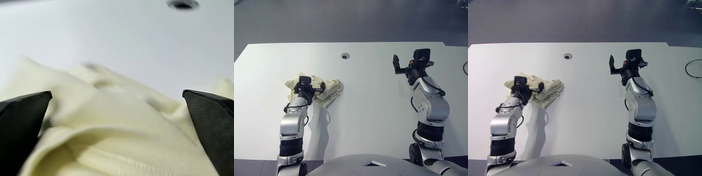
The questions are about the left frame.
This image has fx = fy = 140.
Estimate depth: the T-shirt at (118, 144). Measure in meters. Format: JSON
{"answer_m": 0.075}

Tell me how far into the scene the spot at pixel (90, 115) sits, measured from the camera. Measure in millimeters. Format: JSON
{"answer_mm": 90}

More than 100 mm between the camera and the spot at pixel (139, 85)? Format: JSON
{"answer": true}

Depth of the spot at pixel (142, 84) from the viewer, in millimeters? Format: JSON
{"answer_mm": 143}

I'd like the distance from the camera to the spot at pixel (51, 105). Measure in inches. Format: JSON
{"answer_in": 4.1}

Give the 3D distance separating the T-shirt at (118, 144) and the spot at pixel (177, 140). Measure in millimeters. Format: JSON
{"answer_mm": 34}

